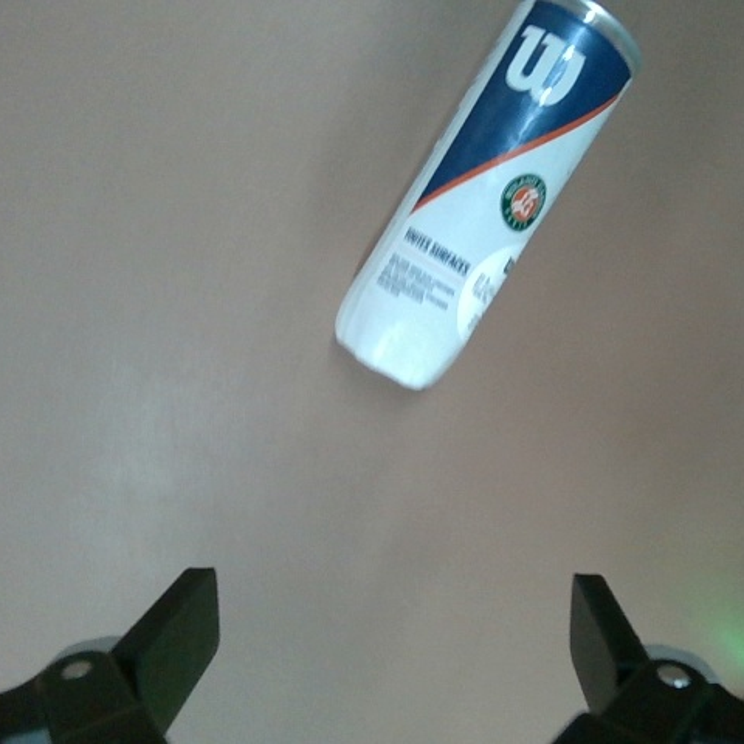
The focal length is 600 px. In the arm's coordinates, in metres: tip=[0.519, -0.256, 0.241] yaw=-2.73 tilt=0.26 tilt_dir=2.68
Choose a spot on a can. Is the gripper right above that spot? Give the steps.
Can: pixel (563, 61)
Where the gripper would land: (353, 369)
Offset right in the image ≈ 0.108 m
Offset up in the image ≈ 0.173 m
Image right, in the arm's axes = (cos(yaw), sin(yaw)) = (cos(-2.73), sin(-2.73)) = (-0.916, -0.400)
Image up, in the arm's axes = (-sin(yaw), cos(yaw)) = (0.400, -0.916)
Move = offset right * image right + offset up * image up = 0.108 * (-0.916, -0.400) + 0.173 * (0.400, -0.916) = (-0.030, -0.202) m
Target = tip + move = (0.519, -0.256) + (-0.030, -0.202) = (0.489, -0.458) m
Length of the move = sqrt((-0.030)^2 + (-0.202)^2) = 0.204 m
Lined up (within 0.02 m)? 0.204 >= 0.02, so no
